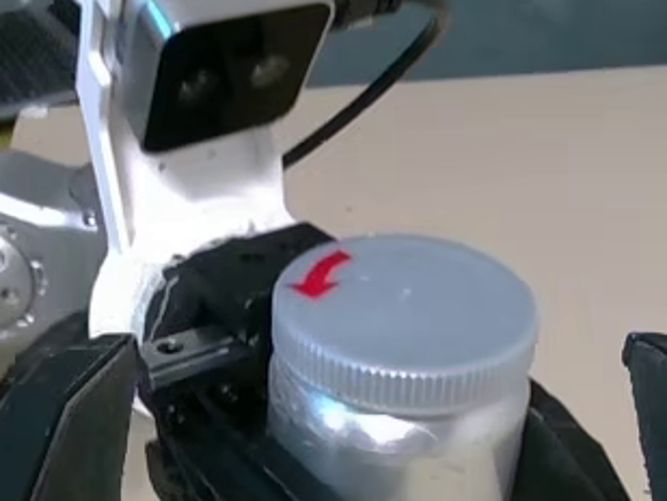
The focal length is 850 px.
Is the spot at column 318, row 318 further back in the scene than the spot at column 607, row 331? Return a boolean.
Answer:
false
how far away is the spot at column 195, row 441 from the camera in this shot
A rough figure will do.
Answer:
172 mm
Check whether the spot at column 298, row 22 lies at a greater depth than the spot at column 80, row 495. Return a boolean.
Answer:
true
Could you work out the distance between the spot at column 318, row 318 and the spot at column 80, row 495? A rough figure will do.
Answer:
67 mm
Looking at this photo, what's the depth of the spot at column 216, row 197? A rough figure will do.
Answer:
214 mm
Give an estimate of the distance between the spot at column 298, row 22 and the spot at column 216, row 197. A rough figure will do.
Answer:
55 mm
